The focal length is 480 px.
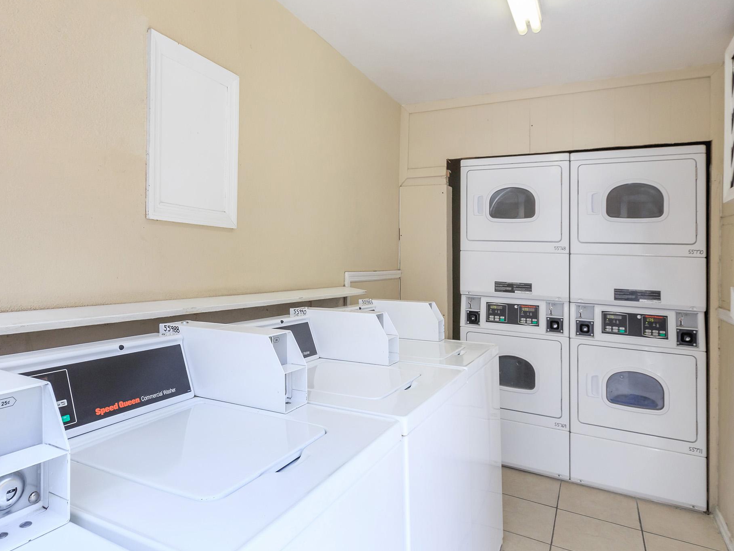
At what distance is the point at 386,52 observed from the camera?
2764mm

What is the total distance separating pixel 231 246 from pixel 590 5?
6.52 feet

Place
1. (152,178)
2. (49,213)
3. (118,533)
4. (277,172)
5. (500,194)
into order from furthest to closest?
(500,194) > (277,172) > (152,178) > (49,213) > (118,533)

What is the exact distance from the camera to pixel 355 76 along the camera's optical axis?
116 inches

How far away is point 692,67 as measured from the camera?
121 inches

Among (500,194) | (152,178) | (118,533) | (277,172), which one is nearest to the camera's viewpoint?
(118,533)

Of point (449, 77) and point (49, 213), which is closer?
point (49, 213)

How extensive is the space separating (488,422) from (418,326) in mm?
531

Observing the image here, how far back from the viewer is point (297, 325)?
189cm

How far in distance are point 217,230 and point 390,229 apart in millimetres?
1847

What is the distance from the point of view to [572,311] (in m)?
3.25

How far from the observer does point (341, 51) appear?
274cm

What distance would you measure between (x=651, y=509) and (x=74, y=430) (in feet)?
10.6

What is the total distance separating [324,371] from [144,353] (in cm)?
65

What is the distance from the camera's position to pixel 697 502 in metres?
2.94

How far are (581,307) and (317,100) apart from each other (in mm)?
2121

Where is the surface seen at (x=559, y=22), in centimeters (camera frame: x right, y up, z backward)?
(94, 125, -251)

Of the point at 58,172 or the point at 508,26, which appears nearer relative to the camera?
the point at 58,172

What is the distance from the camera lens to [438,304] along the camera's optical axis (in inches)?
136

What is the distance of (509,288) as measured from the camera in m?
3.39

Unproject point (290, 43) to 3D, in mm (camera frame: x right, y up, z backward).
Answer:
(-371, 1107, -2298)

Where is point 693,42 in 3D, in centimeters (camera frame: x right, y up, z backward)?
(173, 124, -276)

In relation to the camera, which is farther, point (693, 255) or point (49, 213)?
point (693, 255)
